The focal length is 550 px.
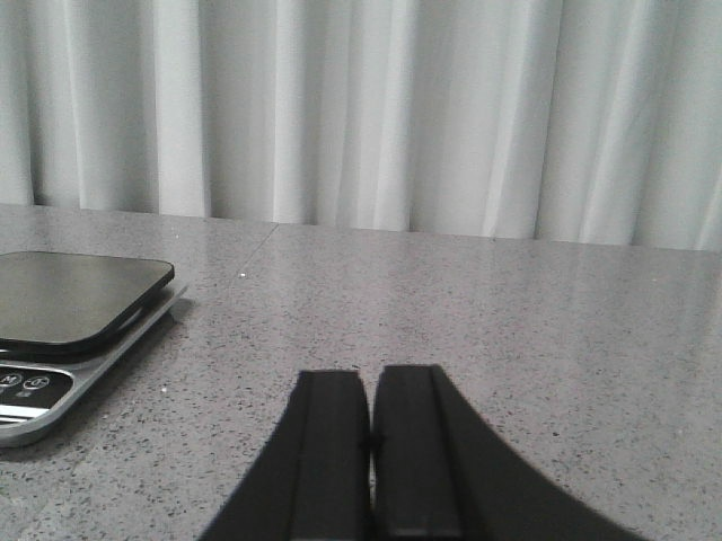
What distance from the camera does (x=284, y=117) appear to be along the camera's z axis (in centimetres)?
68.5

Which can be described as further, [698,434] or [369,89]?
[369,89]

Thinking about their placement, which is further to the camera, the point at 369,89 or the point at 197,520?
the point at 369,89

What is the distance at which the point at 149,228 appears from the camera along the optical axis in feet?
2.16

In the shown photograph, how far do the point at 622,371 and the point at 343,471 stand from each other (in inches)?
14.78

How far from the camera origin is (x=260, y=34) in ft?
2.22

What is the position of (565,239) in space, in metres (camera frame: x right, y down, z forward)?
(0.270, -0.023, 0.724)

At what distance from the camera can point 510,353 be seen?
1.338ft

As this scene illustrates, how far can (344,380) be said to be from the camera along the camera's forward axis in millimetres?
99

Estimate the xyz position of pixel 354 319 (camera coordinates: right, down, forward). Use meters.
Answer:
(-0.002, 0.050, 0.446)

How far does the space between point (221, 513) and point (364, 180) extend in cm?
66.8

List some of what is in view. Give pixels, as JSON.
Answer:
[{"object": "scale", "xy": [67, 326]}]

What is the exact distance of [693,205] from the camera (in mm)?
704

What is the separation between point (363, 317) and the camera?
17.78 inches

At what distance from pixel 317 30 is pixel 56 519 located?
0.58 meters

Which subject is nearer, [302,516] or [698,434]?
[302,516]

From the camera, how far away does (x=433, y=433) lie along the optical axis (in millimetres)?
85

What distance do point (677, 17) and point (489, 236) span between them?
12.80 inches
